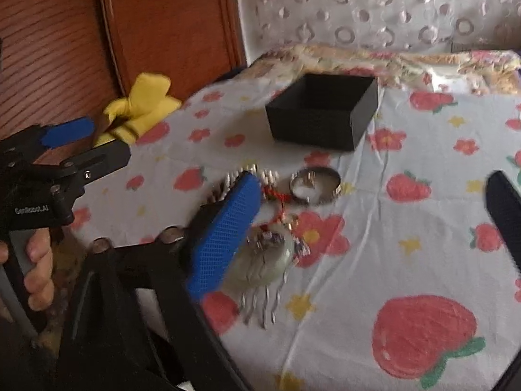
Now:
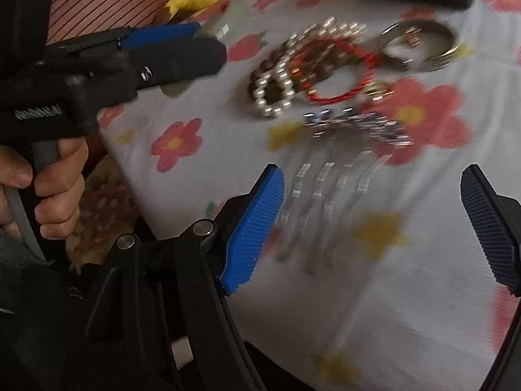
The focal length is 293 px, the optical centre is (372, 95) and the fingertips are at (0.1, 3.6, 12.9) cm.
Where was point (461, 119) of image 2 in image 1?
[343, 237]
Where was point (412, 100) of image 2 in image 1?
[312, 226]
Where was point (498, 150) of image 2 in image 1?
[368, 254]
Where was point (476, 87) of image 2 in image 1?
[354, 215]
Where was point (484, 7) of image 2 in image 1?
[366, 147]
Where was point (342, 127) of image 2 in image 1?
[269, 246]
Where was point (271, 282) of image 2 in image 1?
[241, 335]
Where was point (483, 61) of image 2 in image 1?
[360, 195]
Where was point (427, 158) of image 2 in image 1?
[323, 262]
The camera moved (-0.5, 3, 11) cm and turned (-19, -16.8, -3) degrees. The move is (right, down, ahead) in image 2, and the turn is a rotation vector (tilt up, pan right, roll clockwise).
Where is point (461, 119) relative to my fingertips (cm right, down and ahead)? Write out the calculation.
In image 1: (343, 237)
Lens distortion: too large to triangulate
Depth by eye ≈ 16.7 cm
Right of the camera = (x − centre x) × depth ÷ focal length = (461 − 372) × 16.7 ÷ 293 = 5.1 cm
Down from the camera = (y − centre y) × depth ÷ focal length = (119 − 95) × 16.7 ÷ 293 = 1.4 cm
From the fingertips = (right, down, depth) − fingertips = (5.1, 1.4, 16.7) − (0.1, 3.6, 12.9) = (5.0, -2.2, 3.8) cm
Is that point where the fingertips would close? no
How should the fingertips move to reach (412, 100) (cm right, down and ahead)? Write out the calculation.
In image 1: (312, 226)
Lens distortion: too large to triangulate
Depth by eye ≈ 18.5 cm
Right of the camera = (x − centre x) × depth ÷ focal length = (412 − 372) × 18.5 ÷ 293 = 2.5 cm
Down from the camera = (y − centre y) × depth ÷ focal length = (100 − 95) × 18.5 ÷ 293 = 0.3 cm
From the fingertips = (right, down, depth) − fingertips = (2.5, 0.3, 18.5) − (0.1, 3.6, 12.9) = (2.4, -3.3, 5.6) cm
Is that point where the fingertips would close? no
